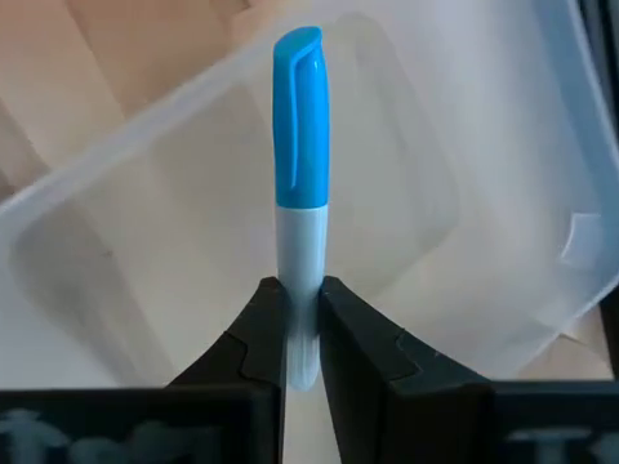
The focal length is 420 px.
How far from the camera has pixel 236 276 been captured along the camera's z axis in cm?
16.7

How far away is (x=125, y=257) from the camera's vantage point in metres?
0.148

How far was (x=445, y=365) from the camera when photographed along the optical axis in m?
0.068

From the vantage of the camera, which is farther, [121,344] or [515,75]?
[515,75]

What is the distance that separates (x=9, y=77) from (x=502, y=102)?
0.198 m

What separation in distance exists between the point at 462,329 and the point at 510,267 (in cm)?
4.0

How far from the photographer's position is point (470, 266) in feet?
0.695

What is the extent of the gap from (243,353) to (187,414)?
0.033 metres

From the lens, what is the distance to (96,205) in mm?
141

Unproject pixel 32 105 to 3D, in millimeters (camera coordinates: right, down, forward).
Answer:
(-90, -41, 128)

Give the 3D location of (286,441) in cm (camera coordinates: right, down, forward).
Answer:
(-1.1, 9.5, 19.0)

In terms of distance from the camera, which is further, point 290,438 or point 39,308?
point 290,438

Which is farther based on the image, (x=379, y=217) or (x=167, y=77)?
(x=379, y=217)

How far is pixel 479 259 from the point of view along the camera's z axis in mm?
213

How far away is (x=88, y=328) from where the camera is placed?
14.8cm

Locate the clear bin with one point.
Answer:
(477, 193)

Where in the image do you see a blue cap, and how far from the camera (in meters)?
(297, 117), 0.087 meters

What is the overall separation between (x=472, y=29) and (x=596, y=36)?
0.056 metres

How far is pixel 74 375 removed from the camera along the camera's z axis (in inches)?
5.87
